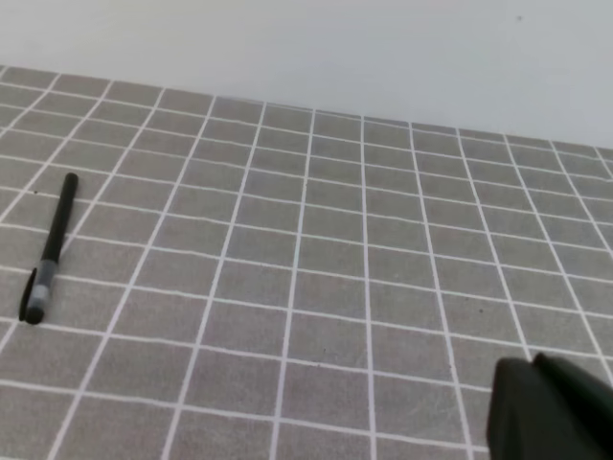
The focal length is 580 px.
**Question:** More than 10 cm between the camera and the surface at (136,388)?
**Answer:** Yep.

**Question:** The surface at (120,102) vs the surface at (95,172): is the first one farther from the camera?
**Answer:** Yep.

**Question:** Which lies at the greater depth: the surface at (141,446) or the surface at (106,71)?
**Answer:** The surface at (106,71).

